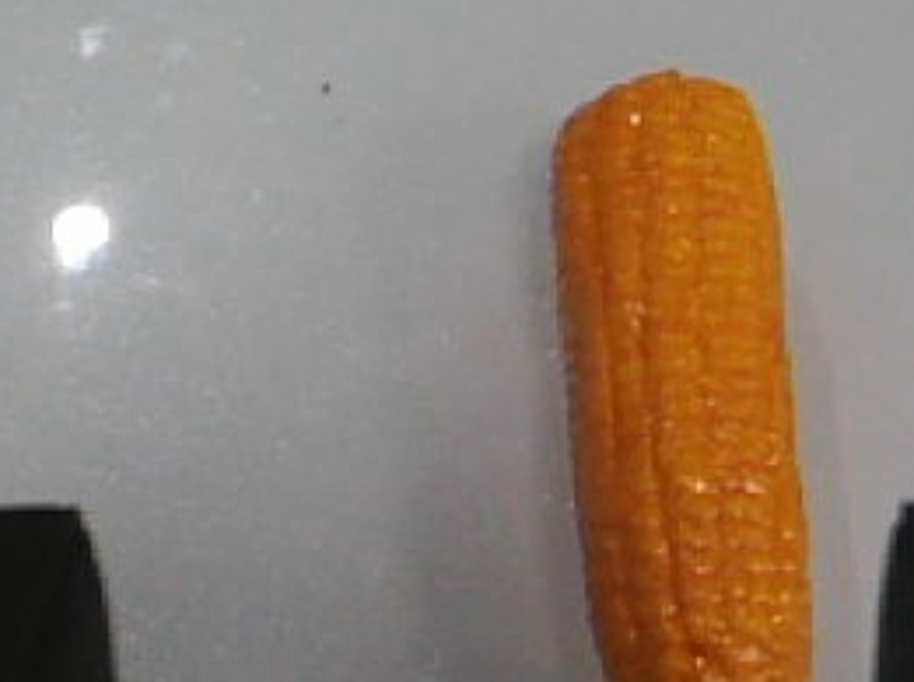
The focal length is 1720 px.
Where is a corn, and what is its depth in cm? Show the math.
Location: (681, 428)
Opposite edges: (574, 455), (798, 437)
Size in pixels = √((798 − 574)² + (455 − 437)²) = 225 px
True size ≈ 3.9 cm
Depth = focal length × true size / size in pixels = 1720 × 3.9 / 225 = 29.8 cm
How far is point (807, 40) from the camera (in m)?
0.388
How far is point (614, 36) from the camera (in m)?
0.391
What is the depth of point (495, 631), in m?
0.320
